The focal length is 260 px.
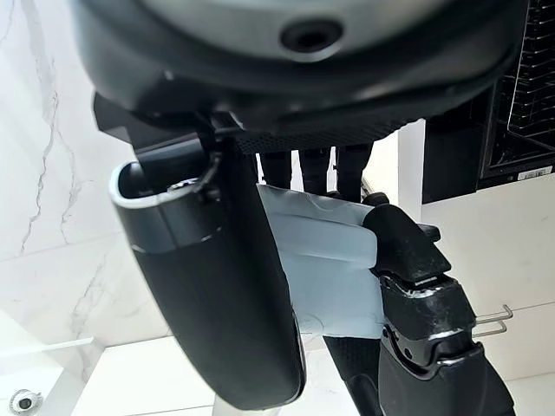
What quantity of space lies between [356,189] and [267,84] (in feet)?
0.39

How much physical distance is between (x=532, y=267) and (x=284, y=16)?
31.33 inches

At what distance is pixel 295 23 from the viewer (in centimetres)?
4.3

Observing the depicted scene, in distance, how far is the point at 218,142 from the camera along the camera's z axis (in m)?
0.07

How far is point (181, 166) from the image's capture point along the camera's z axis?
0.215 feet

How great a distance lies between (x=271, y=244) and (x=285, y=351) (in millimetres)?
39

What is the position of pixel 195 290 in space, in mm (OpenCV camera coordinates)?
(-23, 21, 72)

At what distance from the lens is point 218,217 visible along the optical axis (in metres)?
0.07

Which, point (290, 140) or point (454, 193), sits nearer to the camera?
point (290, 140)

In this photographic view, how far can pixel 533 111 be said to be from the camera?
0.40 metres

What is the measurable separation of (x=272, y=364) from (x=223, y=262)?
0.04 meters

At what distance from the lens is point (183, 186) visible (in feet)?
0.21

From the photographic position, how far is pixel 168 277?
7.0cm

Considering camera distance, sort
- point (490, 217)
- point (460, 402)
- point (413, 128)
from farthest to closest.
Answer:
1. point (490, 217)
2. point (413, 128)
3. point (460, 402)

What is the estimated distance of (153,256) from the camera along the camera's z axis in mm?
67

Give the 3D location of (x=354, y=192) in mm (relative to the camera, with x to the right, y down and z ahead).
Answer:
(47, -14, 160)

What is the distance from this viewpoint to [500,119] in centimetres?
40.7

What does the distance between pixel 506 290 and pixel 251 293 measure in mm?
785

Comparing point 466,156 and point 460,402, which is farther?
point 466,156

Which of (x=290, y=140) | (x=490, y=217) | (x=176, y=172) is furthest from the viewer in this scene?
(x=490, y=217)

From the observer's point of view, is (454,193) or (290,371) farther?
(454,193)

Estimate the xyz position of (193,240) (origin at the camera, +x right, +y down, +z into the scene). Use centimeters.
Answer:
(-2.2, 0.6, 6.6)
